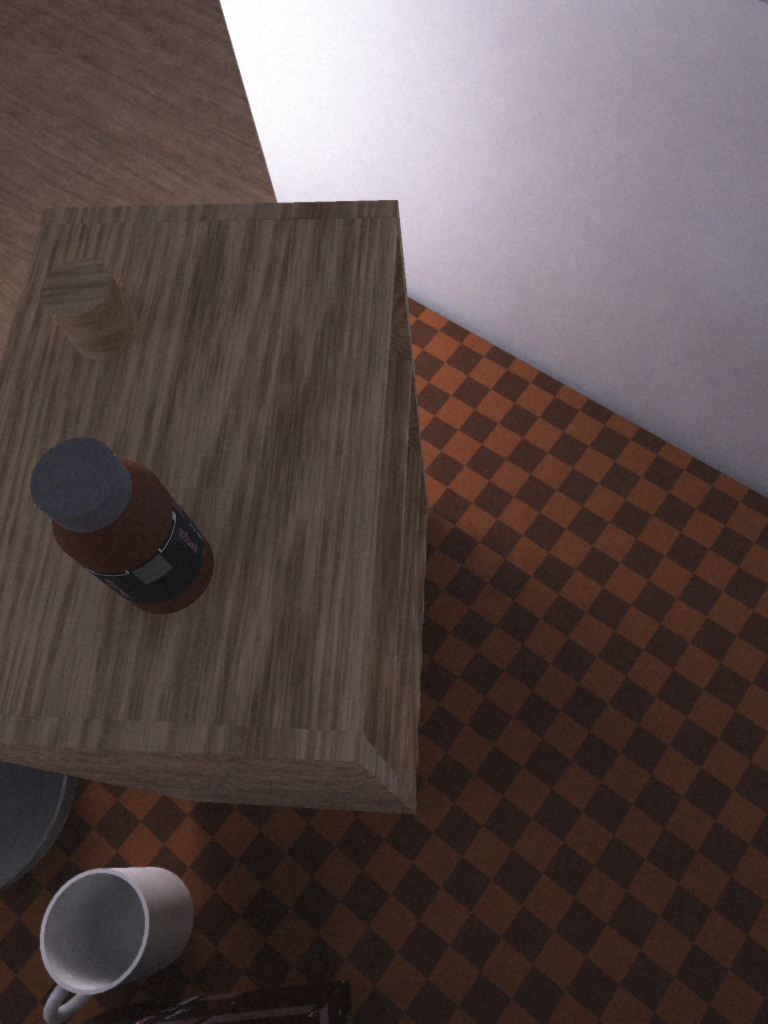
Operator: how much further back is the spot at pixel [59, 903] compared to the bottle at [122, 525]
Report lengths in cm. Round it.
Robot: 31 cm
Operator: how much further back is the mug at [111, 932] compared to the spot at pixel [58, 616]
Report lengths in cm. Round it.
Robot: 32 cm
Operator: how much further back is the spot at pixel [190, 927] compared to the spot at pixel [326, 362]
Report lengths in cm. Round it.
Robot: 27 cm
Operator: how much further back is the spot at pixel [580, 837] compared to the spot at pixel [128, 261]
Report lengths in cm. Round it.
Robot: 24 cm
Operator: depth of the spot at pixel [45, 850]
Report lengths in cm. Round it.
Robot: 64 cm
